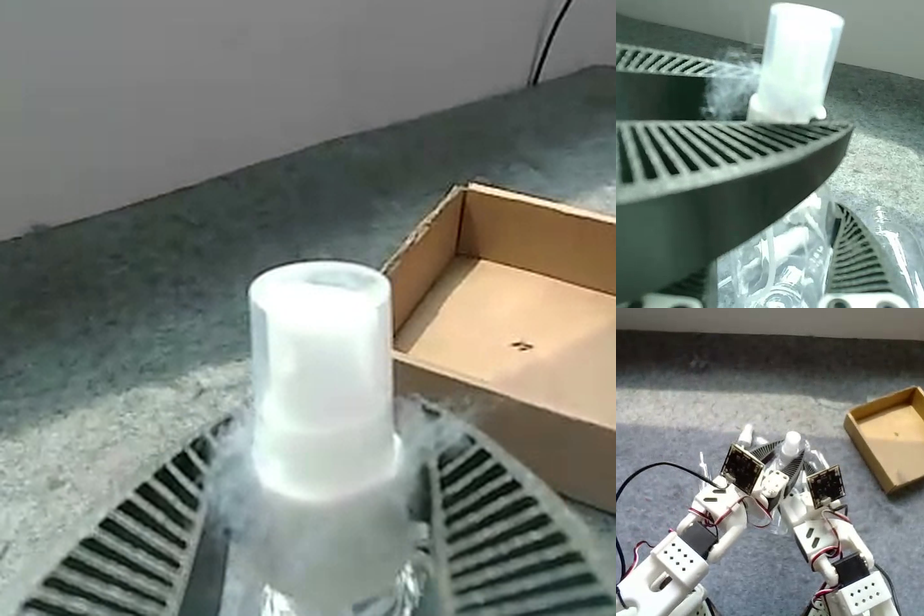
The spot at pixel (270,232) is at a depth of 18.7 inches.
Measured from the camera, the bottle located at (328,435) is 3.9 inches away.
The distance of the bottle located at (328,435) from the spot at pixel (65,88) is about 15.4 inches.
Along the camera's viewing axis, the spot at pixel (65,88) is 17.4 inches out.
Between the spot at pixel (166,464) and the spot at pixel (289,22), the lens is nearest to the spot at pixel (166,464).
